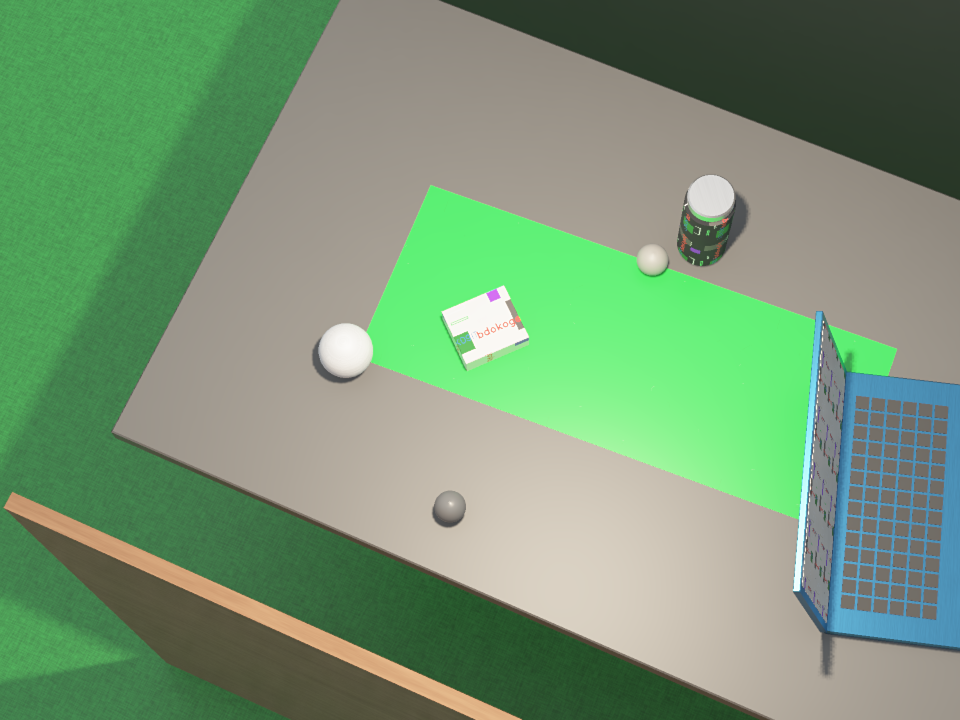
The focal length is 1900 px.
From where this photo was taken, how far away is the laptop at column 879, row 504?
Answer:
2.27 metres
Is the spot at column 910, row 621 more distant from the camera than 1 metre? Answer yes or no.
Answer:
yes
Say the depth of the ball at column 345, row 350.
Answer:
2.30 metres
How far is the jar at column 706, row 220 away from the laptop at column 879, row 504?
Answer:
0.40 metres
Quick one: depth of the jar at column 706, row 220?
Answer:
2.25 metres
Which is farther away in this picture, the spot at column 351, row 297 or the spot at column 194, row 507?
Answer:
the spot at column 194, row 507
